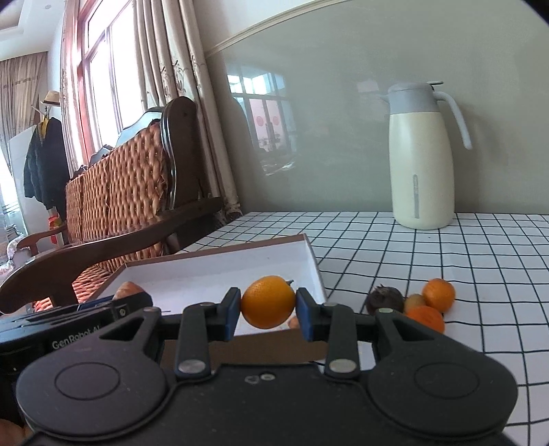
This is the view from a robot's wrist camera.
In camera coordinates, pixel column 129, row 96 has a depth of 1.126 meters.
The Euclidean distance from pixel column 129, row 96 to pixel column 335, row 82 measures 1.193 meters.
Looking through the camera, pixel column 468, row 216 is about 0.421 meters away.
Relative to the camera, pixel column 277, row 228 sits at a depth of 0.589 meters.
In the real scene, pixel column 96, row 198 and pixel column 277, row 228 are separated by 0.985 meters, point to point.
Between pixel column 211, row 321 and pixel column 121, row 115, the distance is 1.609 meters.
